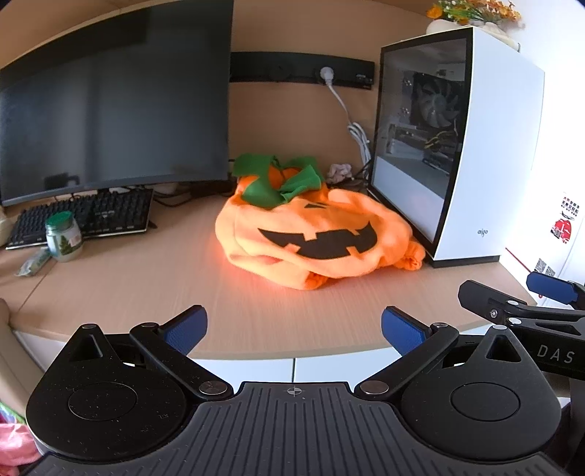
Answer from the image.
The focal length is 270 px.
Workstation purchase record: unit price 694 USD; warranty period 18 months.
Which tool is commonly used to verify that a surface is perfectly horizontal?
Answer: A spirit level
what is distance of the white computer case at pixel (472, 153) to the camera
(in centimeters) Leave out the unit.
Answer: 31.6
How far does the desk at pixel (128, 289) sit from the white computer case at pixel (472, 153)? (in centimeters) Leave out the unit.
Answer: 50.5
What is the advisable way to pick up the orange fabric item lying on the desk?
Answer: Gently grasp a fold and lift.
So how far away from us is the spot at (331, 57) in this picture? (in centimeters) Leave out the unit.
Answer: 55.9
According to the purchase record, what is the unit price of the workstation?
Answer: 694 USD
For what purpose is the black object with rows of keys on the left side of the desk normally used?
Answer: It is normally used to type text and commands into a computer.
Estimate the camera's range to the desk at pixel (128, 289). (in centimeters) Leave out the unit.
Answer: 29.0
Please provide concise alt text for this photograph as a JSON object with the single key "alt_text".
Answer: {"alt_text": "A desk with a monitor, a black keyboard, an orange cloth item and a white computer case, seen above a black gripper."}
